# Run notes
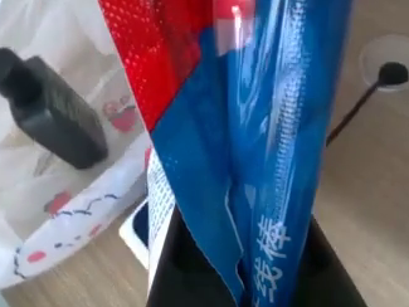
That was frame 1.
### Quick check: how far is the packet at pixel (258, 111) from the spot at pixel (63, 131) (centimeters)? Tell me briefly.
approx 31.3 cm

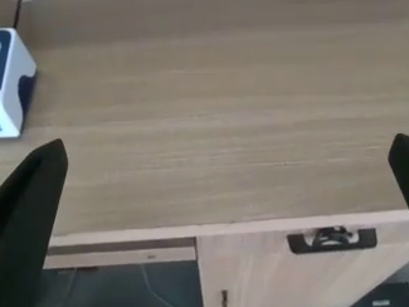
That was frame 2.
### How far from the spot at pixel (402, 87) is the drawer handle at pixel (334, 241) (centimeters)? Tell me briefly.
roughly 20.8 cm

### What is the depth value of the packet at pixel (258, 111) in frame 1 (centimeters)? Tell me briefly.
Around 6.4 cm.

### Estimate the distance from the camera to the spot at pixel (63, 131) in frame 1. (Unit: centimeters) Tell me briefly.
Looks like 35.0 cm.

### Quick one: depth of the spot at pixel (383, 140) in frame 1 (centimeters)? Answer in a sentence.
It's about 35.8 cm away.

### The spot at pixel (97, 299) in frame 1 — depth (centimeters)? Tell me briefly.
Somewhere near 35.4 cm.

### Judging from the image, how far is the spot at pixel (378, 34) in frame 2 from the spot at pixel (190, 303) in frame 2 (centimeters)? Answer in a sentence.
They're about 77.9 cm apart.

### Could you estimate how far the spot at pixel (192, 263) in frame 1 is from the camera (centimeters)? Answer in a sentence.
It's about 8.5 cm away.

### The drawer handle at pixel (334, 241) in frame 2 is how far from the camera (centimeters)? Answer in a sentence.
It's about 48.8 cm away.

